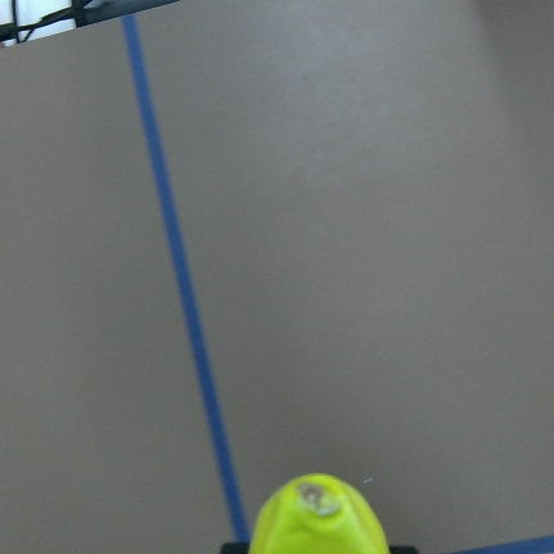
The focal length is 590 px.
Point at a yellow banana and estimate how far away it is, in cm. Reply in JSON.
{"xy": [316, 521], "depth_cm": 12.4}
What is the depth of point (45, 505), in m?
0.396
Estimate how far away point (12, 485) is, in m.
0.400
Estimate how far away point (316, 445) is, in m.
0.376
